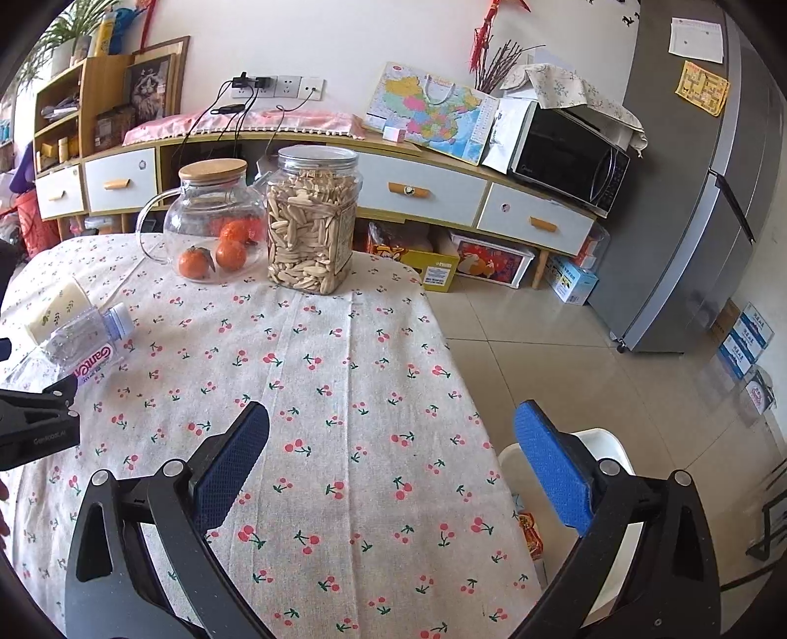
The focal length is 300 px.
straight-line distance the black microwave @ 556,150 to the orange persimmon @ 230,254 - 36.0 inches
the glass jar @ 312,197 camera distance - 10.4 inches
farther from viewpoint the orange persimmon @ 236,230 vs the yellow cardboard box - The yellow cardboard box
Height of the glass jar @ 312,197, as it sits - 5.8 inches
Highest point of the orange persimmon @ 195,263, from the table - 1.4 inches
